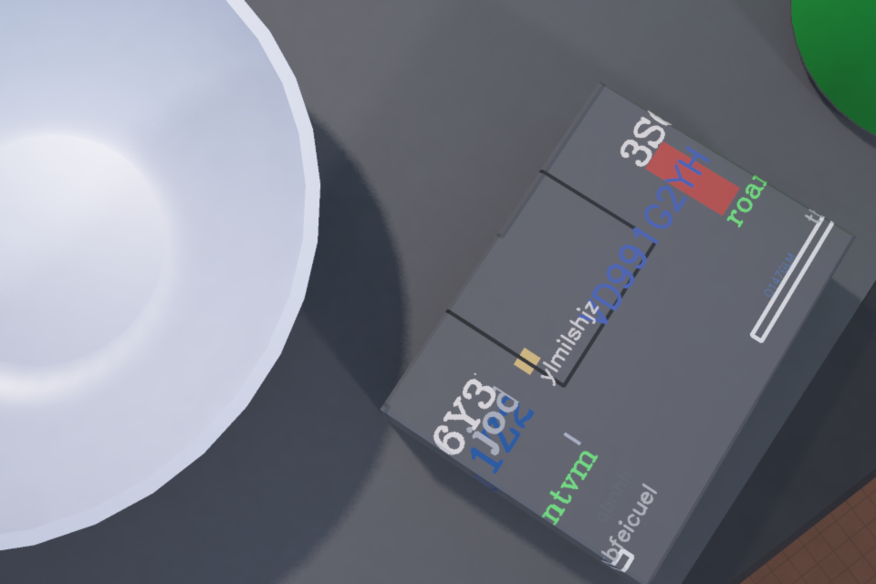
Which is nearer in depth, the point at 686,185 or the point at 472,80?
Answer:
The point at 686,185 is the nearer one.
depth of the point at 199,435
(Unit: millimetres)
Answer:
Roughly 194 millimetres.
Say the depth of the point at 795,38. (Unit: millimetres)
Answer:
Around 249 millimetres.
Please report the distance between the lens and the point at 163,346. (Unit: millimetres)
Answer:
Roughly 232 millimetres.
Could you estimate how far the point at 402,320 is from the camera, in millimetres?
Answer:
It's roughly 238 millimetres from the lens.
From this vantage point, how far off is the point at 693,127, in millimetres?
Answer:
248 millimetres from the camera.
How far is the point at 402,320 away from the point at 693,127, in millimetres?
Answer:
~87 millimetres
